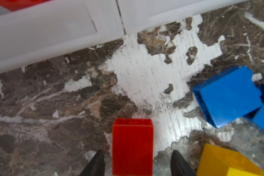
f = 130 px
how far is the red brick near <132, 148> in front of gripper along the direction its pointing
0.01 metres
